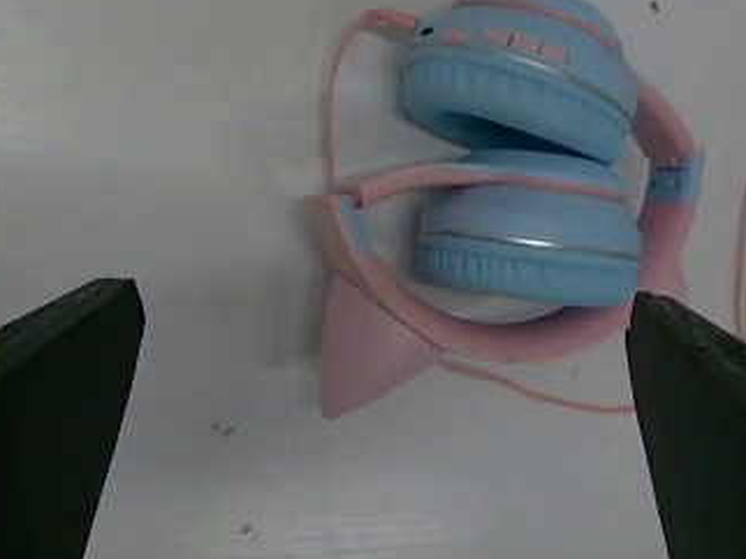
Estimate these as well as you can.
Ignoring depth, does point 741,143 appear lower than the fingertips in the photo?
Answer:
No.
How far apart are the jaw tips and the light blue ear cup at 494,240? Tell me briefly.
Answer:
That's about 6.7 inches.
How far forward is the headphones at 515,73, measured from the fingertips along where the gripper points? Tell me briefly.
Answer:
I'd say 5.9 inches.
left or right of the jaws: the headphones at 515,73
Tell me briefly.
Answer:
The answer is right.
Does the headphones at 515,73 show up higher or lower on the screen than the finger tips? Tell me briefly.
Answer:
In the shot, the headphones at 515,73 appears higher than the finger tips.
